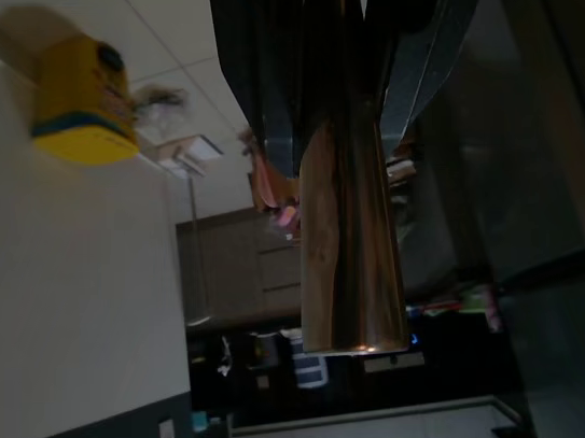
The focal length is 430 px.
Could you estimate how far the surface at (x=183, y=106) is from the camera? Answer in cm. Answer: 123.2
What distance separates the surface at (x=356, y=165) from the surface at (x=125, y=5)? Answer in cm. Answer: 98.4
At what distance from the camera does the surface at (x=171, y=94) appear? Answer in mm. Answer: 1194
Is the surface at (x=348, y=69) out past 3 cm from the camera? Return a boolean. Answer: true
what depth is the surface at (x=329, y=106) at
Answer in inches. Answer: 2.8
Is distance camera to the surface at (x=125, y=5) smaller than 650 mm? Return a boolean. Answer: false
